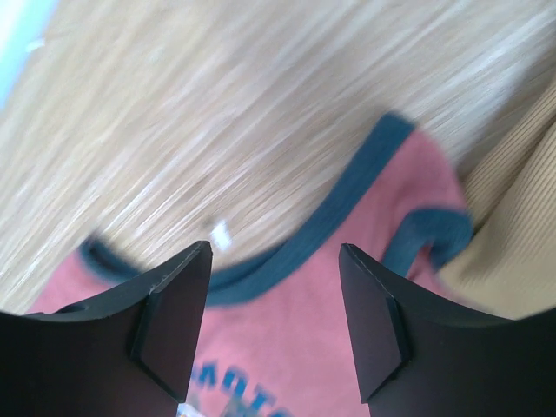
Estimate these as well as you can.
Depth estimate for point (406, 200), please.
178 millimeters
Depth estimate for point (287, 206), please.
205 millimeters
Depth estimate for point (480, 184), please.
147 millimeters
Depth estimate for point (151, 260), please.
262 millimeters
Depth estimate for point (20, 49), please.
250 millimeters
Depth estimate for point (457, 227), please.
158 millimeters
